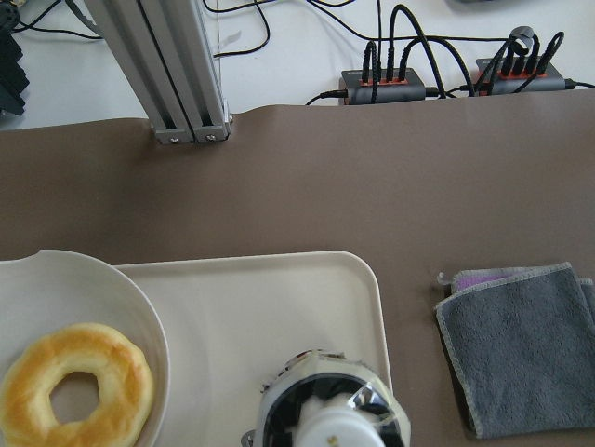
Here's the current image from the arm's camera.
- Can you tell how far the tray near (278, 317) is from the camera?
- Maybe 35.3 cm.
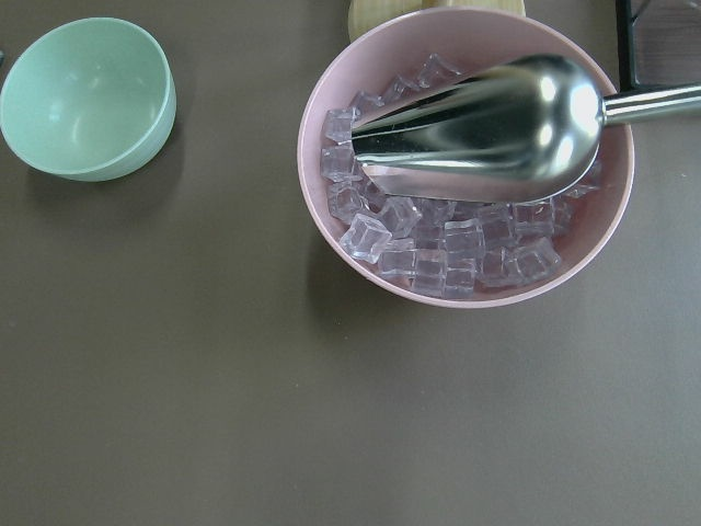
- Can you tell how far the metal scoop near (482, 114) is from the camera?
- Maybe 29.4 cm.
